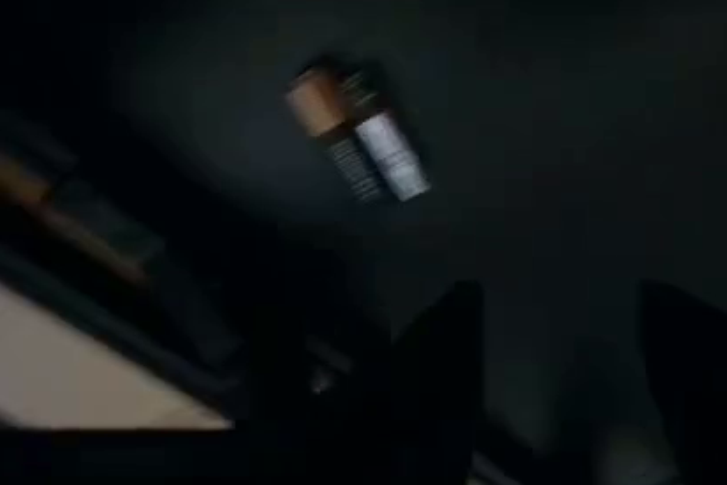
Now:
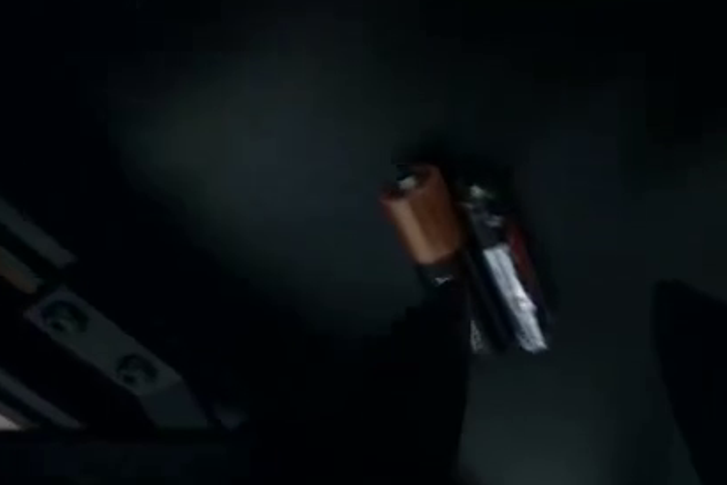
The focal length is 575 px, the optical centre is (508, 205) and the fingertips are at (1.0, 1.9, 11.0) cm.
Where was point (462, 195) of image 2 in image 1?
[341, 82]
